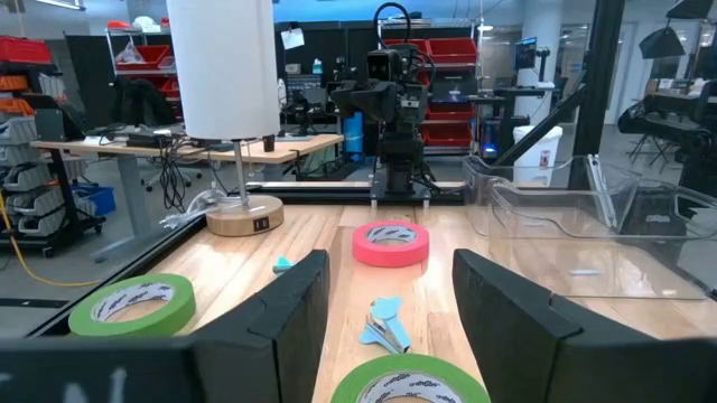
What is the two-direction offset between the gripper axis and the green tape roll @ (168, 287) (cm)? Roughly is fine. 24 cm to the left, 19 cm down
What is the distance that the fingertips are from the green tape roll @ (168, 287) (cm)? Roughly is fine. 41 cm
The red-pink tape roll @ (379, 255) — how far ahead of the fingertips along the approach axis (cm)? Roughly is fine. 36 cm
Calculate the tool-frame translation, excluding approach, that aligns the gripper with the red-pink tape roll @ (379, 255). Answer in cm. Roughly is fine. 1 cm to the right, 19 cm down
